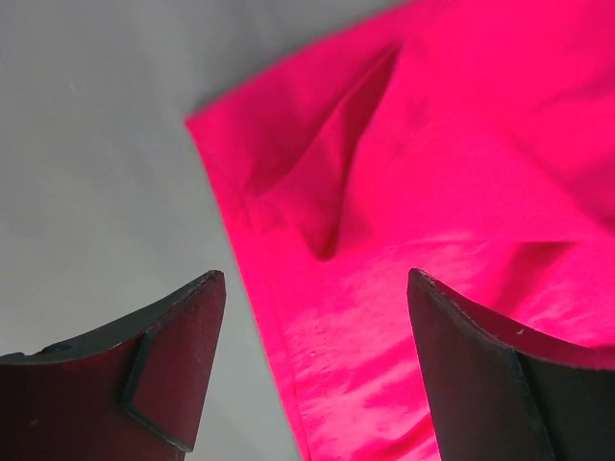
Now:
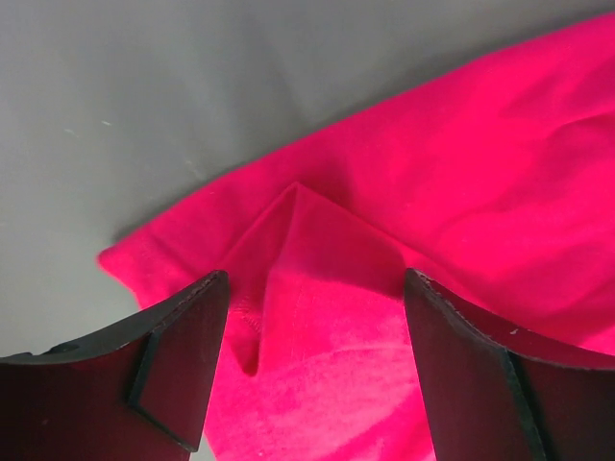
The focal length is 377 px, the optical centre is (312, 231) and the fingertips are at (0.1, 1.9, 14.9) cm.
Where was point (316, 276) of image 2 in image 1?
[402, 157]
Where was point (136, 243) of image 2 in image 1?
[215, 115]
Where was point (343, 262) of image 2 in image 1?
[430, 144]
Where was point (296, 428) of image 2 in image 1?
[350, 329]
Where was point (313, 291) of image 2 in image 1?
[396, 178]
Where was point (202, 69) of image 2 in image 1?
out of view
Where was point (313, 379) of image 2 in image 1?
[375, 277]
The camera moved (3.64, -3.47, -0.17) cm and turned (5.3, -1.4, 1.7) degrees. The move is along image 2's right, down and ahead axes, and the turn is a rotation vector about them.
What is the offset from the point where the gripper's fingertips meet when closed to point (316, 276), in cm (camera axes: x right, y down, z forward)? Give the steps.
Match in image 1: (402, 157)
Lens distortion: small
With the camera's turn undone = (402, 157) rotated by (-5.3, 1.4, -1.7) degrees = (409, 190)
Disparity in x = 409 - 316 = 93 px
Pixels from centre = 409 - 312 = 97 px
Depth = (focal length * move right - pixels from centre * move ahead) / disparity = (377 * 3.64 - 97 * (-0.17)) / 93 = (1372.28 - (-16.49)) / 93 = 1388.77 / 93 = 14.9 cm
Right of the camera = (x - centre x) * depth / focal length = (316 - 312) * 14.9 / 377 = 0.2 cm
Down from the camera = (y - centre y) * depth / focal length = (276 - 231) * 14.9 / 377 = 1.8 cm
From the fingertips = (right, down, depth) - fingertips = (0.2, 1.8, 14.9) - (0.1, 1.9, 14.9) = (0.1, -0.1, 0.0) cm
Would closing now pinch that exact spot? yes
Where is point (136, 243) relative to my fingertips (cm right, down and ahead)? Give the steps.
Match in image 1: (215, 115)
Lens distortion: small
With the camera's turn undone = (215, 115) rotated by (-5.3, 1.4, -1.7) degrees = (224, 155)
Disparity in x = 224 - 136 = 88 px
Pixels from centre = 224 - 312 = -88 px
Depth = (focal length * move right - pixels from centre * move ahead) / disparity = (377 * 3.64 - (-88) * (-0.17)) / 88 = (1372.28 - 14.96) / 88 = 1357.32 / 88 = 15.4 cm
Right of the camera = (x - centre x) * depth / focal length = (136 - 312) * 15.4 / 377 = -7.2 cm
Down from the camera = (y - centre y) * depth / focal length = (243 - 231) * 15.4 / 377 = 0.5 cm
From the fingertips = (right, down, depth) - fingertips = (-7.2, 0.5, 15.4) - (0.1, 1.9, 14.9) = (-7.3, -1.4, 0.5) cm
Would closing now pinch that exact spot? no
